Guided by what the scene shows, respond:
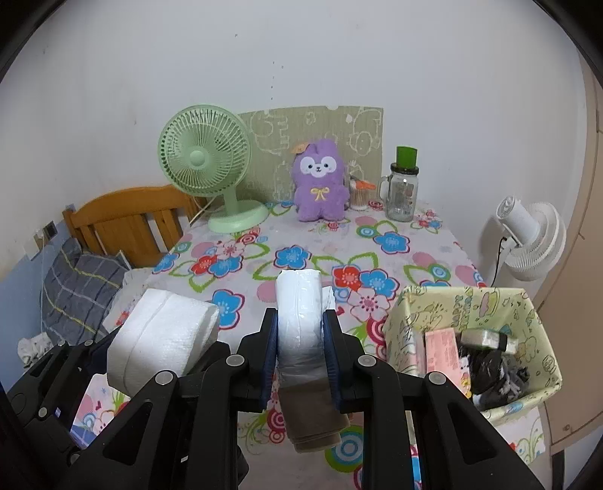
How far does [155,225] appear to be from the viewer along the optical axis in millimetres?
786

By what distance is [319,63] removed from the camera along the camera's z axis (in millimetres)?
452

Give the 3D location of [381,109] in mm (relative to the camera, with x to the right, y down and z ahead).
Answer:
(226, -409, 513)

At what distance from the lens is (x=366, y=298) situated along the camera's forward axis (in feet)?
1.184

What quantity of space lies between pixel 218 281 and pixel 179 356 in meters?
0.356

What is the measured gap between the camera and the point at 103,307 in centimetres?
63.5

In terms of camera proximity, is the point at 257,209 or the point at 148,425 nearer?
the point at 148,425

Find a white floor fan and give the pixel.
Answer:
(531,241)

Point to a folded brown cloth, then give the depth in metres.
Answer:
(313, 418), 0.092 metres

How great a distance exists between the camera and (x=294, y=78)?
486 mm

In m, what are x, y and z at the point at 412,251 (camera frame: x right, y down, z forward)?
(0.239, -0.016, 0.453)

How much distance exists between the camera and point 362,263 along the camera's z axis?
43.6 centimetres

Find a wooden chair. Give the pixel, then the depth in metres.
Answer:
[124,219], 0.756 metres

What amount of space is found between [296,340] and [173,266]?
468mm

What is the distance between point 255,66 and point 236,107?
13.8cm

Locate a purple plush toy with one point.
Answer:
(320, 181)

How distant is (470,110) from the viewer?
0.447 m

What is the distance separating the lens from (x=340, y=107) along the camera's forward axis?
1.733 feet

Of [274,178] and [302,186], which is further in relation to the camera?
[274,178]

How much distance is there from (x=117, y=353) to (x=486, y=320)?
1.238 ft

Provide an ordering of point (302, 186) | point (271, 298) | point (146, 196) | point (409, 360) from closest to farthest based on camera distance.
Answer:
point (409, 360)
point (271, 298)
point (302, 186)
point (146, 196)

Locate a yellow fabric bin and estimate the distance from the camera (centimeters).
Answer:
(467, 302), 22.5 centimeters

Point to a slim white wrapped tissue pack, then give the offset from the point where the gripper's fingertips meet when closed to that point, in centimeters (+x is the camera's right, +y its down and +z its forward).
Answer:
[300,313], offset (-0.1, -0.9, -1.7)
